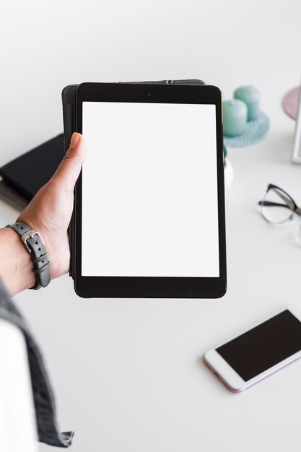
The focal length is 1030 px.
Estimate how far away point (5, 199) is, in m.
1.165
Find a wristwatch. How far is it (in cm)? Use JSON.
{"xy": [35, 253], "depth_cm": 95.0}
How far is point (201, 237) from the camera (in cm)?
95.2
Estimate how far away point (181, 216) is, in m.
0.956
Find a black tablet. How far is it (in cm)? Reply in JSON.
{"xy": [149, 191], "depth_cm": 95.7}
